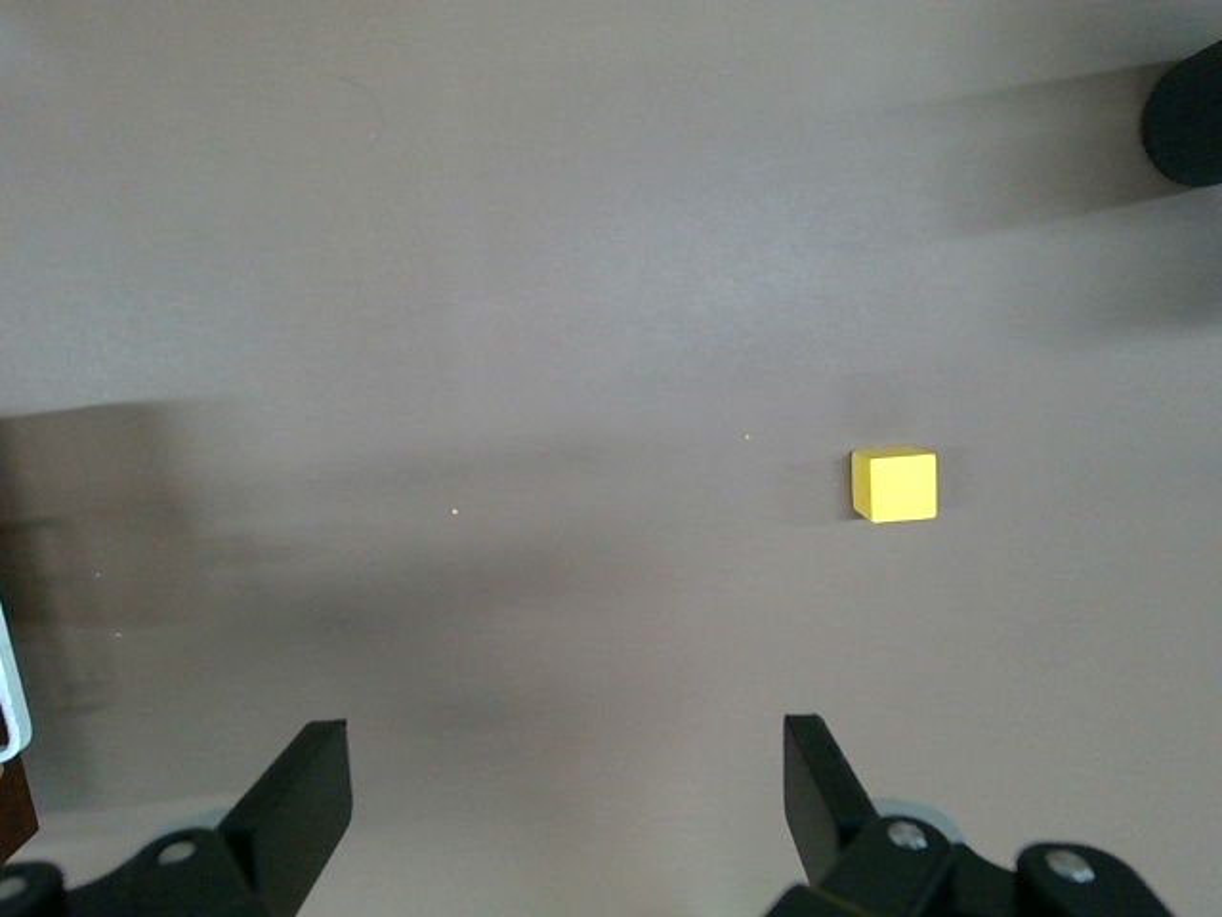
Prompt: how wide would u say the yellow block is
Response: About 6.2 cm

Prompt: distance camera the yellow block
Response: About 55.2 cm

